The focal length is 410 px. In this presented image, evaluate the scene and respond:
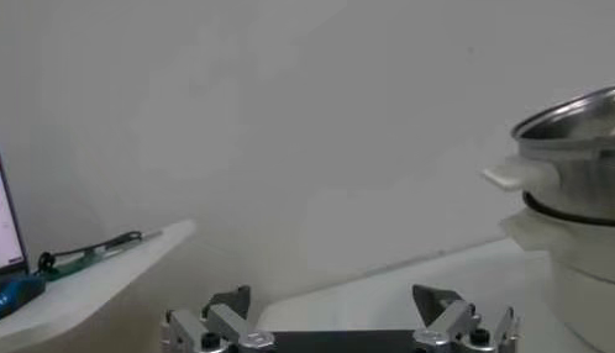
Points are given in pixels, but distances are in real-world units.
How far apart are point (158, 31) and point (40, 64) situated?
0.771ft

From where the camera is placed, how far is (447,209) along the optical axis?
70.2 cm

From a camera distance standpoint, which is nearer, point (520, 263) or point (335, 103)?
point (520, 263)

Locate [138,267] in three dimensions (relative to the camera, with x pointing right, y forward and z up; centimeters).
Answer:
(-19.8, 47.2, -10.7)

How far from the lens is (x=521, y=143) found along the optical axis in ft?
1.262

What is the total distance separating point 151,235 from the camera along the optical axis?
25.66 inches

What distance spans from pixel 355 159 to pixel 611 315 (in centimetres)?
43.2

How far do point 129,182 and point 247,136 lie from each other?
0.806 feet

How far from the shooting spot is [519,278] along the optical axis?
555mm

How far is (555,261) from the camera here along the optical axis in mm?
400

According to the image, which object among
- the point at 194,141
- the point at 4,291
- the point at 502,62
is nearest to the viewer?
the point at 4,291

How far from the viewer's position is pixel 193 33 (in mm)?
697

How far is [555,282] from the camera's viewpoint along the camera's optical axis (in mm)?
419

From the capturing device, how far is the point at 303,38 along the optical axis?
67.8cm

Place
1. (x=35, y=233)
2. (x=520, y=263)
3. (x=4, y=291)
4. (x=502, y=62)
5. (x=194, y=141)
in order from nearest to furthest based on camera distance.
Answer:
(x=4, y=291) → (x=520, y=263) → (x=502, y=62) → (x=194, y=141) → (x=35, y=233)

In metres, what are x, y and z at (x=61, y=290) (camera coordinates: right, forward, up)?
(-0.283, 0.458, -0.131)

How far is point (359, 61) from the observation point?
2.207ft

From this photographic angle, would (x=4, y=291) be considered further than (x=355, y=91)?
No

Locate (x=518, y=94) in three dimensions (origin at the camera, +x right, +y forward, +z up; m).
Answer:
(0.339, 0.654, 0.132)

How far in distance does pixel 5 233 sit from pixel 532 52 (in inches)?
35.00

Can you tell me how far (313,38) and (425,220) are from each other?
36.3 cm

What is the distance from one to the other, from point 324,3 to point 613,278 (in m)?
0.545

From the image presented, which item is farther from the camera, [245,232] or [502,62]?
[245,232]
